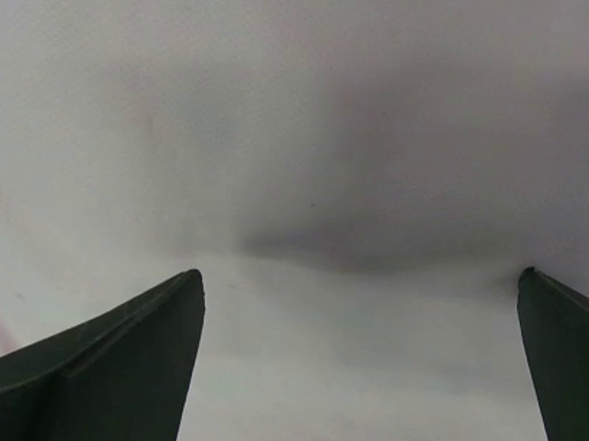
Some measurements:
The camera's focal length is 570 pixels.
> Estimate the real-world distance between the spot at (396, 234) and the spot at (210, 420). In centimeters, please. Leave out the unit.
11.5
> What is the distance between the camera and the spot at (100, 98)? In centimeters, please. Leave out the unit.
15.2
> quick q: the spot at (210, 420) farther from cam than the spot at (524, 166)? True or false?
true
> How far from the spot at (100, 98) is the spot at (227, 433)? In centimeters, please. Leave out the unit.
13.2
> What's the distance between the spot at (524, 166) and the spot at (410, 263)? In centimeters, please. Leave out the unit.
4.1
